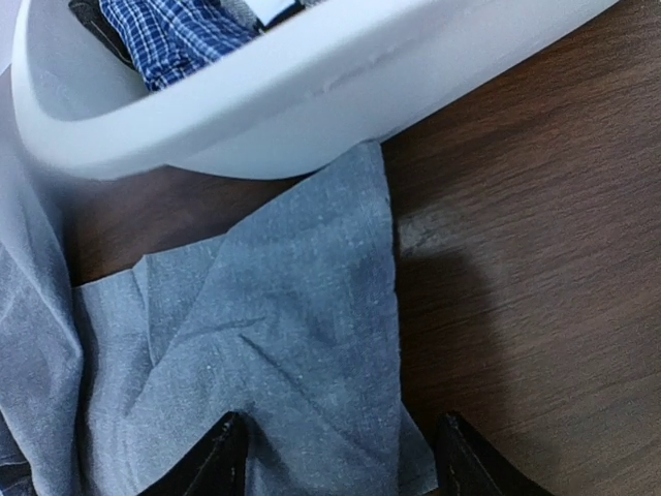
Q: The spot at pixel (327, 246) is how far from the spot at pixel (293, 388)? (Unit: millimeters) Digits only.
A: 39
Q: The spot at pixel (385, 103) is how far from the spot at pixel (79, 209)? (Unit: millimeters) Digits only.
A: 165
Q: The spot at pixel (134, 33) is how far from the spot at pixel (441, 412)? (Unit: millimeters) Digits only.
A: 174
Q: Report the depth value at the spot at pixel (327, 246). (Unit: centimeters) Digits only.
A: 9.3
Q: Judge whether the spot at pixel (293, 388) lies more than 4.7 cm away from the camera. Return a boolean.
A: true
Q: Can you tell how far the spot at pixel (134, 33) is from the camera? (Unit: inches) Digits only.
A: 4.0
